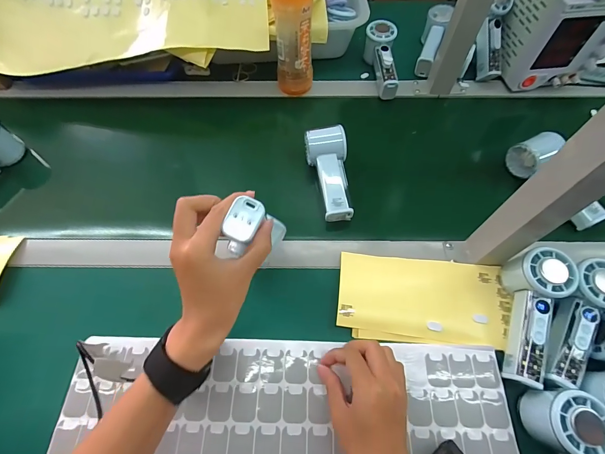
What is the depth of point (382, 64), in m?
0.57
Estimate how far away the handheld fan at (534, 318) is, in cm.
36.1
